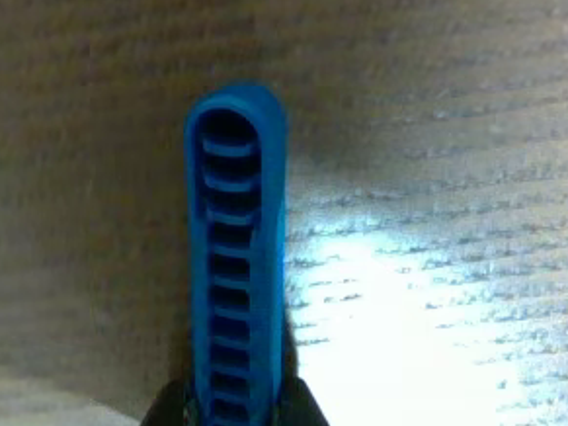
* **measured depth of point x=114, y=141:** 8 cm
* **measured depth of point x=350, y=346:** 9 cm
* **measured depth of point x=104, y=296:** 9 cm
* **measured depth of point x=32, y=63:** 7 cm
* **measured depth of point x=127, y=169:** 8 cm
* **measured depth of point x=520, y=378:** 10 cm
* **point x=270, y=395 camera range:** 9 cm
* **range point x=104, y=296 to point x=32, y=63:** 3 cm
